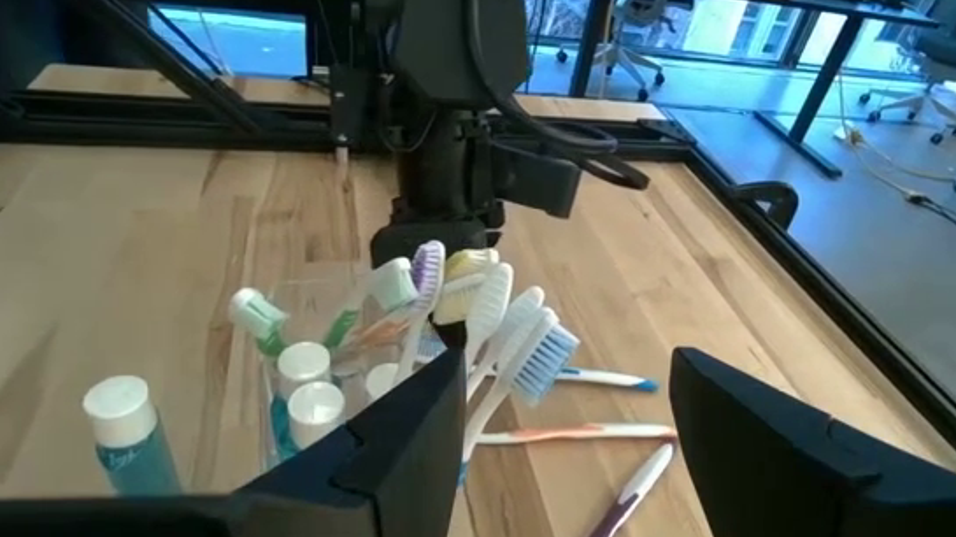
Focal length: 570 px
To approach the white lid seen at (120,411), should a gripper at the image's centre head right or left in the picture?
left

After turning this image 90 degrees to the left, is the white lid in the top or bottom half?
bottom

